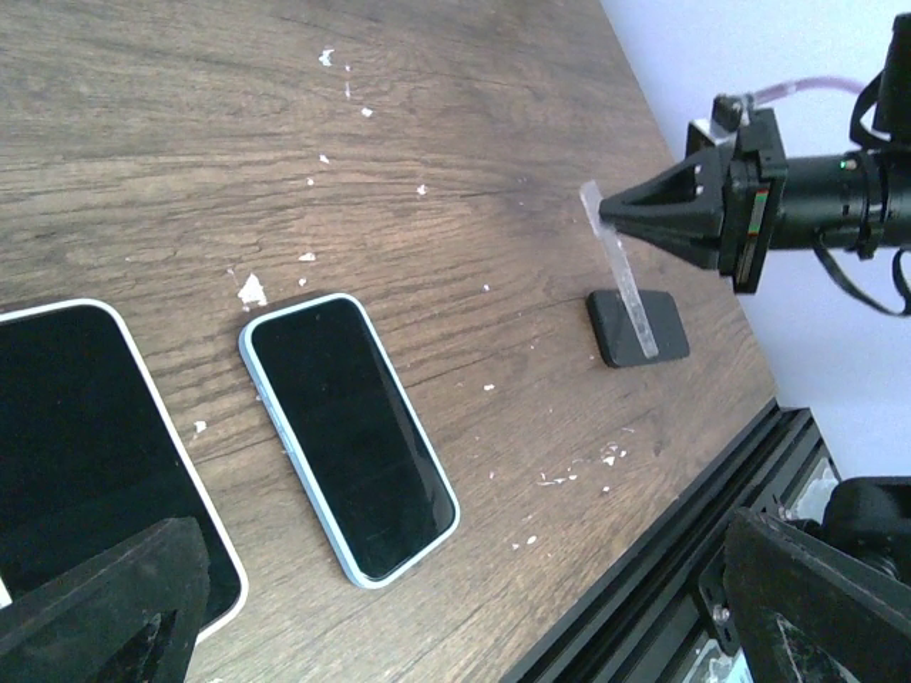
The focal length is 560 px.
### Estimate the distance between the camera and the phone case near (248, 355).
~28 cm.

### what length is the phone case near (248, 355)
~15 cm.

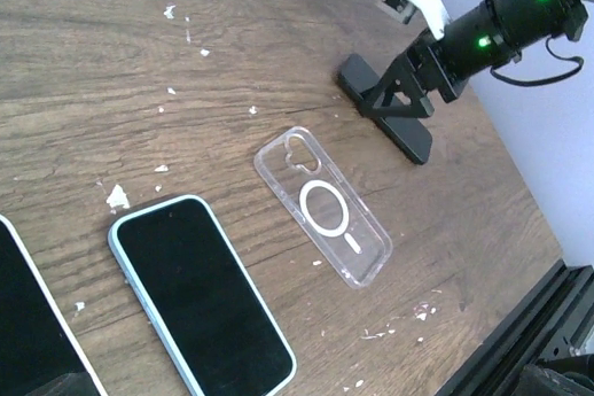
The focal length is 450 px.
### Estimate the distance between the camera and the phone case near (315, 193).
~42 cm.

